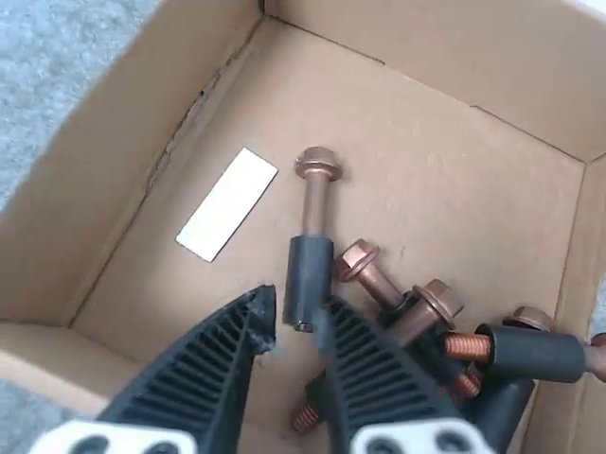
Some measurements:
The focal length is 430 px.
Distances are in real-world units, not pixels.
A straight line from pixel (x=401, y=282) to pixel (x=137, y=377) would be 12 cm long.
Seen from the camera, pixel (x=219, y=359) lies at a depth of 10 cm.
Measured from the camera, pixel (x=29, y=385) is 9 cm away.
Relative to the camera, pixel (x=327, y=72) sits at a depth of 21 cm.
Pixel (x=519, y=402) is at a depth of 16 cm.
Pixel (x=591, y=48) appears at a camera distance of 17 cm.
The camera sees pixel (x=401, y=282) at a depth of 18 cm.
